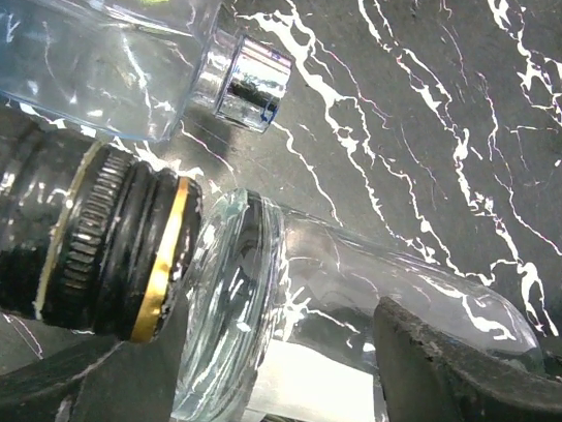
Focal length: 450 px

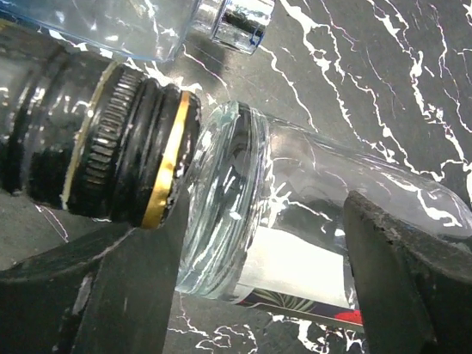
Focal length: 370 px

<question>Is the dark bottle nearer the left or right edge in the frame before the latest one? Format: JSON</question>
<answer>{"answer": "left"}</answer>
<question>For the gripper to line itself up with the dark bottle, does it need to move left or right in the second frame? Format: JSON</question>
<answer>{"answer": "left"}</answer>
